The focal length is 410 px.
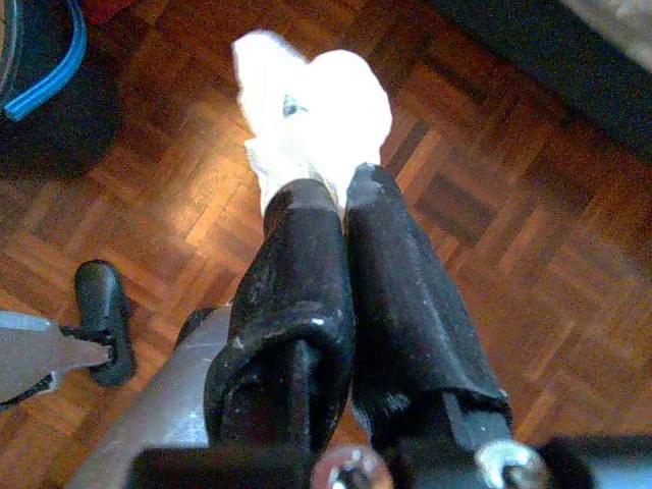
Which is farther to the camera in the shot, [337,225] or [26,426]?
[26,426]

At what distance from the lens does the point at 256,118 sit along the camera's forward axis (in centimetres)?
9.8

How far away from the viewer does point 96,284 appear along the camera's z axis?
0.613 metres

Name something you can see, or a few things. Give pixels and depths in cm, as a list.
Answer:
- crumpled white tissue [305,101]: 9.5 cm
- parquet floor [508,234]: 72.1 cm

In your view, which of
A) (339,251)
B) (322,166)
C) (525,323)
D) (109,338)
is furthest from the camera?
(525,323)

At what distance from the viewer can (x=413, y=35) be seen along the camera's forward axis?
66.8 cm

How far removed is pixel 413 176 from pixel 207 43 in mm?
392

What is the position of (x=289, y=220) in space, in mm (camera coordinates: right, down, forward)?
(-6, -3, 64)

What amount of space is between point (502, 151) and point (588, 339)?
14.94 inches

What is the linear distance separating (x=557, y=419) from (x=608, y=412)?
95mm

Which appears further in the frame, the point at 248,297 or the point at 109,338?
the point at 109,338

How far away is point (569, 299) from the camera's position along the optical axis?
2.432ft

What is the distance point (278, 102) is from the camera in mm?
96

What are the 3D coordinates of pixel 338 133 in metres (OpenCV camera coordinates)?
(0.003, -0.024, 0.093)

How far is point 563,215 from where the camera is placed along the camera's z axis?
0.726 m

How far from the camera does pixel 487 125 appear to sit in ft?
2.296

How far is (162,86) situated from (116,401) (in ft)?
1.643

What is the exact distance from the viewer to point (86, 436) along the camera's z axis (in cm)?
65.4
